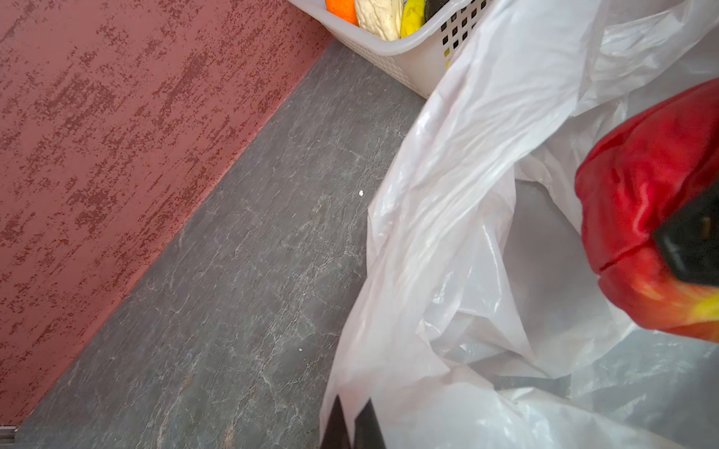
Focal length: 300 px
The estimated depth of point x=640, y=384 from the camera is 17.9cm.
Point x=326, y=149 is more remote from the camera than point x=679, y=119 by 32.6cm.
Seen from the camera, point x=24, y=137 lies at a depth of 38.1cm.
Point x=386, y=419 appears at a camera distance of 12.3cm.
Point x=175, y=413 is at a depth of 34.4cm.
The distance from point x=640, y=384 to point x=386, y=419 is 16.2cm.
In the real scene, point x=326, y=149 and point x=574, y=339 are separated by 33.4cm, point to point.
